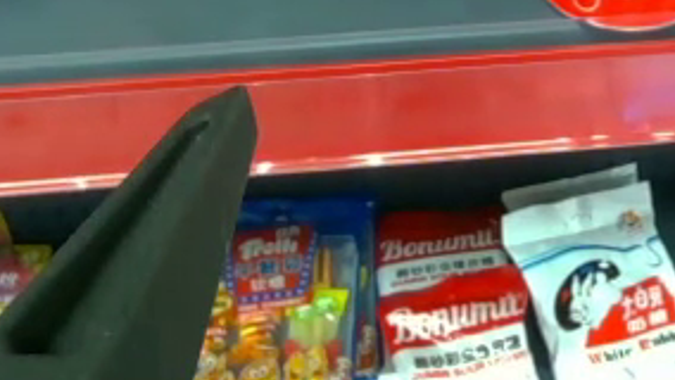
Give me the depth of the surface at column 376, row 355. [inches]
25.8 inches.
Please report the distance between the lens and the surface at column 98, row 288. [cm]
9.8 centimetres.
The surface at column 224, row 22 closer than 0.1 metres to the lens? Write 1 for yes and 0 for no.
0
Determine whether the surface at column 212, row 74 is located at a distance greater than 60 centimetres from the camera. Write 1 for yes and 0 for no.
0
